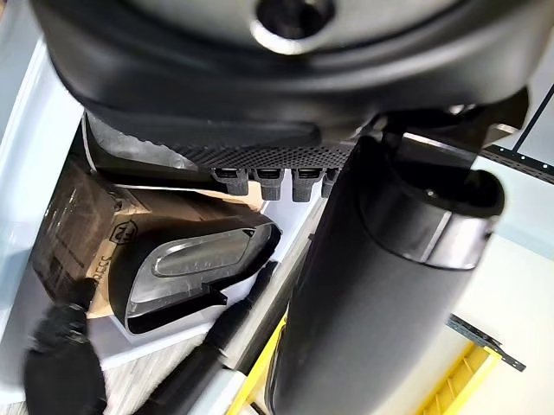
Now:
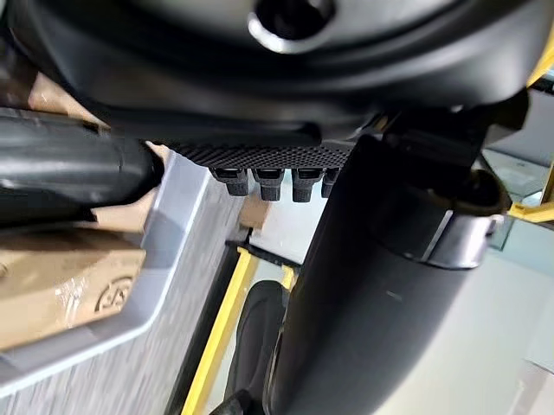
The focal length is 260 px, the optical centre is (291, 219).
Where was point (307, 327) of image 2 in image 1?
on the gripper
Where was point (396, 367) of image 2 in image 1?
on the gripper
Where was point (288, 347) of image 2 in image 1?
on the gripper
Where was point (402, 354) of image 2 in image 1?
on the gripper
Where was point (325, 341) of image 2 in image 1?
on the gripper
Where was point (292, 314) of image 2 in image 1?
on the gripper
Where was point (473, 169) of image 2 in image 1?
on the gripper
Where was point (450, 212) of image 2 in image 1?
on the gripper
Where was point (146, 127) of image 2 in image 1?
on the gripper
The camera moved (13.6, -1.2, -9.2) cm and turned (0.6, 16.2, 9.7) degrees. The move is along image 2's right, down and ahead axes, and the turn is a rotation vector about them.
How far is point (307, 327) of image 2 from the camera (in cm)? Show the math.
In image 1: it moves with the camera, so can't triangulate
Estimated depth ≈ 6.8 cm
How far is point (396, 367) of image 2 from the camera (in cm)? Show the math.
In image 1: it moves with the camera, so can't triangulate
Estimated depth ≈ 6.4 cm
